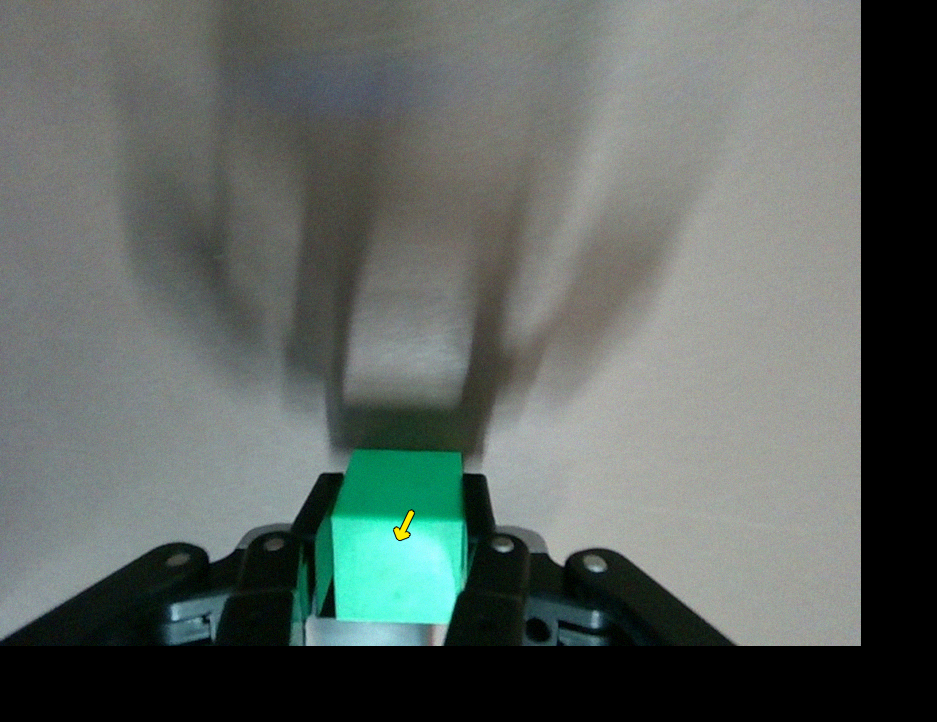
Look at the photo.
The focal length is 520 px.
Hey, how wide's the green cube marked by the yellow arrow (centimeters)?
3 centimetres.
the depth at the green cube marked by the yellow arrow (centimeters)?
13 centimetres.
